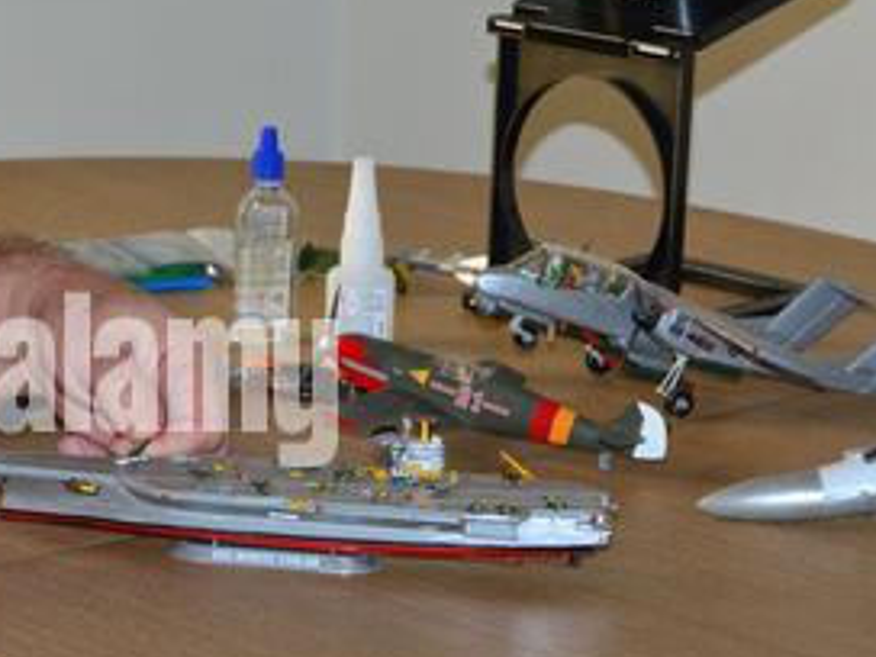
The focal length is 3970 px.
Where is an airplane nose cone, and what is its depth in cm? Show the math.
Pixel: (768, 500)
Opposite edges: (700, 507), (822, 494)
Apparent size = sqrt((822 - 700)**2 + (507 - 494)**2) = 123 px
Physical size ~ 5.3 cm
Depth = focal length * physical size / apparent size = 3970 * 5.3 / 123 = 171.1 cm
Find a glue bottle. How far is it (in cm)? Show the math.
Pixel: (265, 243)
Opposite edges: (265, 339), (268, 127)
Apparent size = sqrt((268 - 265)**2 + (339 - 127)**2) = 212 px
Physical size ~ 11.1 cm
Depth = focal length * physical size / apparent size = 3970 * 11.1 / 212 = 207.9 cm
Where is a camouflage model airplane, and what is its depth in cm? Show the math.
Pixel: (478, 400)
Opposite edges: (339, 371), (665, 442)
Apparent size = sqrt((665 - 339)**2 + (442 - 371)**2) = 334 px
Physical size ~ 15.3 cm
Depth = focal length * physical size / apparent size = 3970 * 15.3 / 334 = 181.9 cm
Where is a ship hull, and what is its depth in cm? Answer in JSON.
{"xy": [307, 510], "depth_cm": 165.2}
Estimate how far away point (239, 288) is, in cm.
206.1
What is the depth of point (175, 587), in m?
1.635
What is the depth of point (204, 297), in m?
2.067
